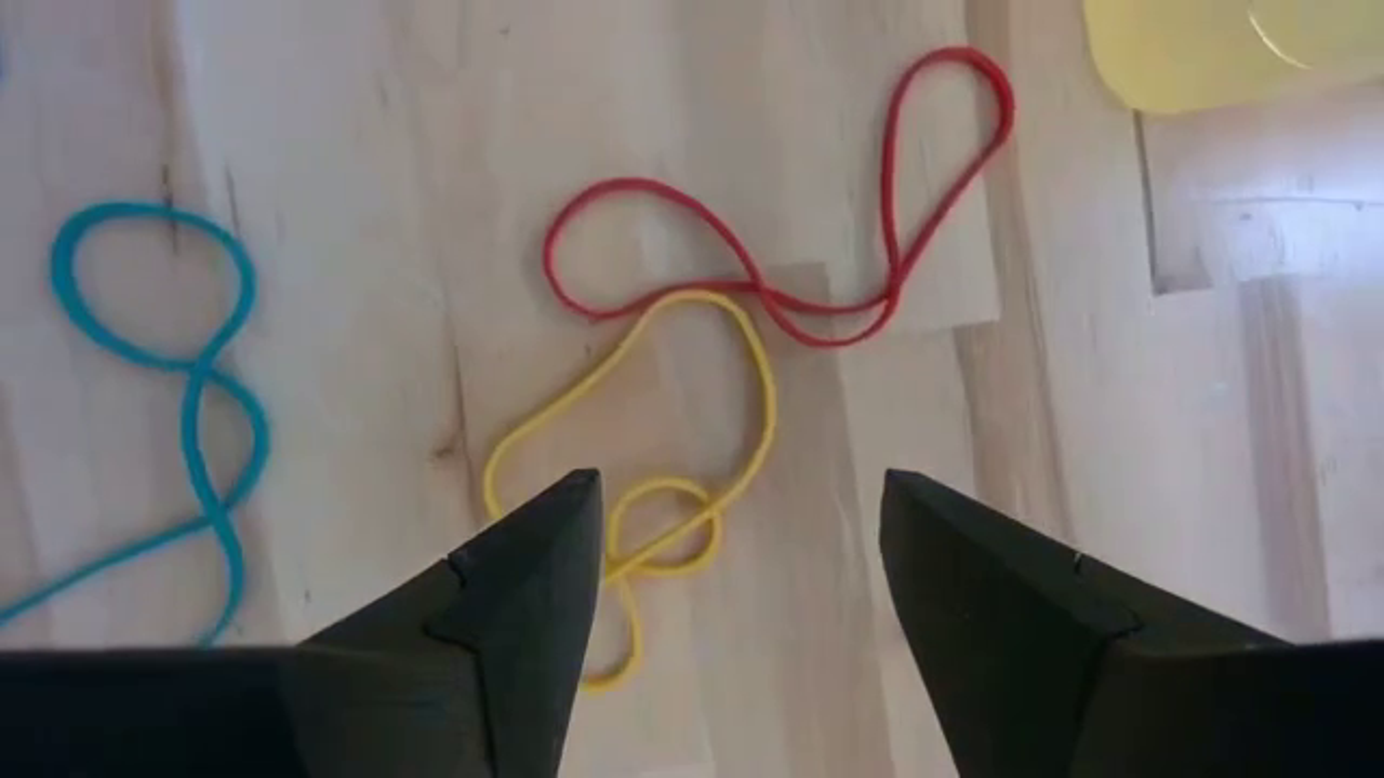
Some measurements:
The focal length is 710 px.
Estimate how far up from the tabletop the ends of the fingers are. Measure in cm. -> 5.7 cm.
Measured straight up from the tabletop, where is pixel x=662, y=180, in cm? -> 0.0 cm.
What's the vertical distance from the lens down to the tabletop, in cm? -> 16.3 cm.
